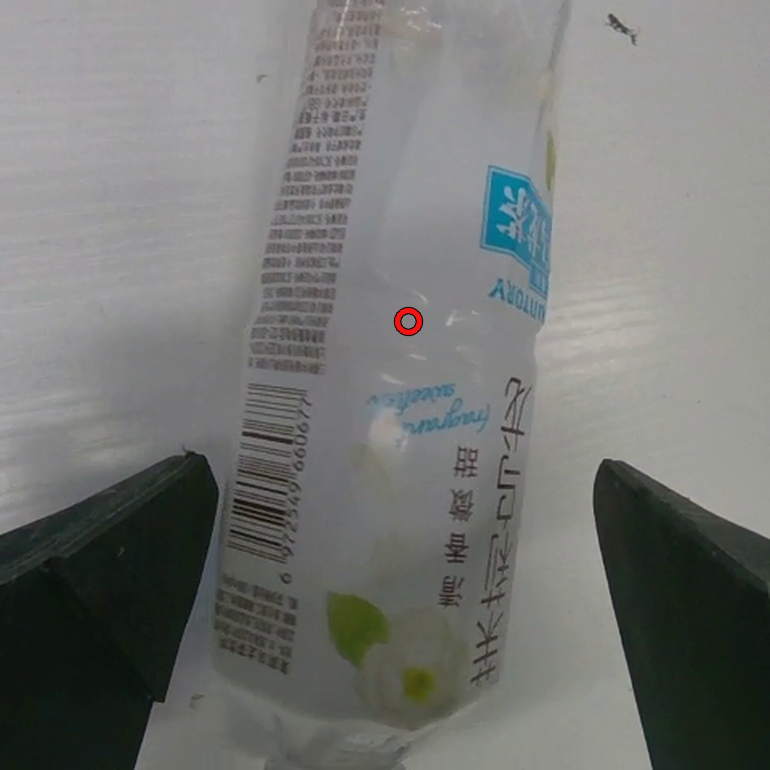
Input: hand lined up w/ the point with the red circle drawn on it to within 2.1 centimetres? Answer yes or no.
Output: No
